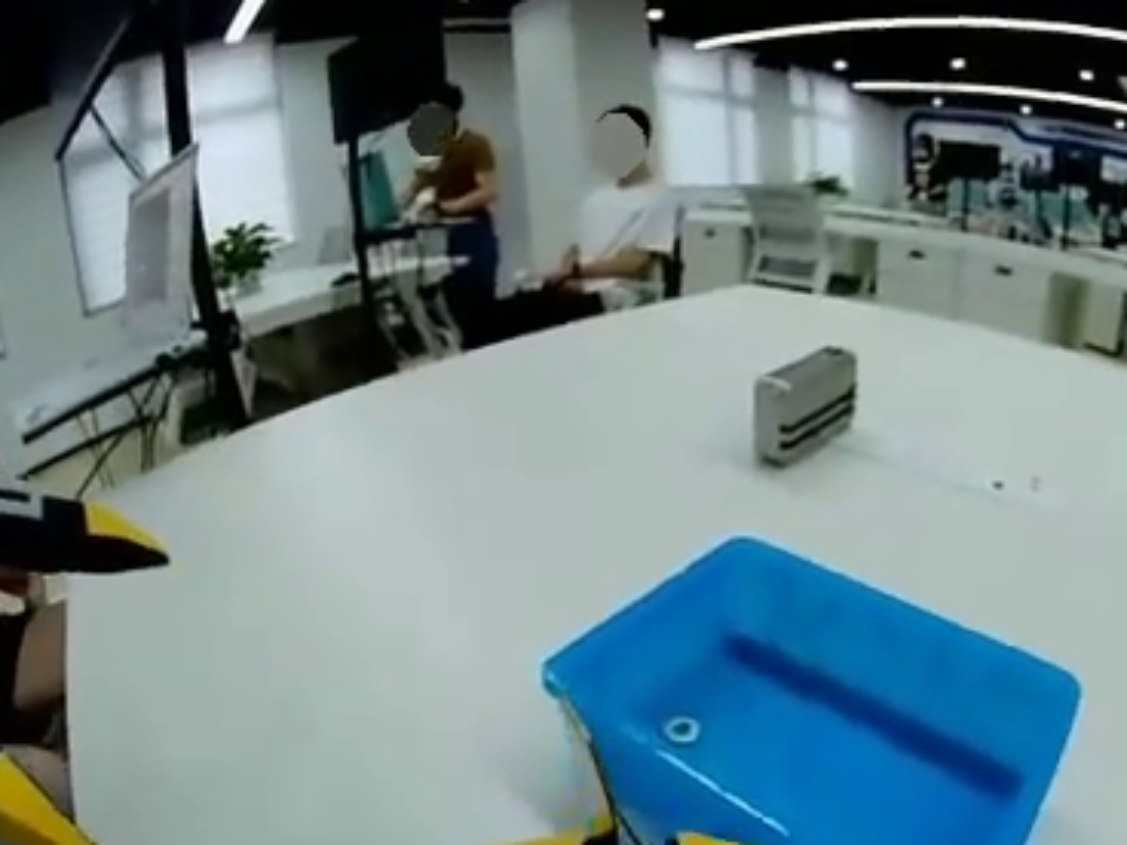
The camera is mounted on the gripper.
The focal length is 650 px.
Can I get the width of the small grey box near (803, 399)? Measure in centimetres. Just the number.
7.5

